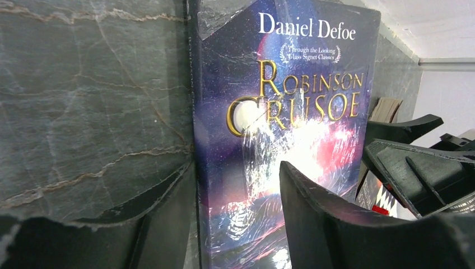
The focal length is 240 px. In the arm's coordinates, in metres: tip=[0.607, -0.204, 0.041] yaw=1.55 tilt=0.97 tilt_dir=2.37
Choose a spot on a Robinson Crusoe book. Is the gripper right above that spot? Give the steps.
Robinson Crusoe book: pixel (291, 101)
Where the gripper would land: (238, 165)
Gap right in the image ≈ 0.039 m
Gap up in the image ≈ 0.037 m
Image right, in the arm's axes = (cos(yaw), sin(yaw)) = (cos(1.55), sin(1.55)) = (0.021, 1.000)
Image up, in the arm's axes = (-sin(yaw), cos(yaw)) = (-1.000, 0.021)
Move = gap right × image right + gap up × image up = 0.039 × (0.021, 1.000) + 0.037 × (-1.000, 0.021) = (-0.036, 0.040) m
New position = tip + move = (0.607, -0.204) + (-0.036, 0.040) = (0.571, -0.164) m
Length of the move = √((-0.036)² + 0.040²) = 0.054 m
Lined up (within 0.02 m)? 0.054 ≥ 0.02, so no
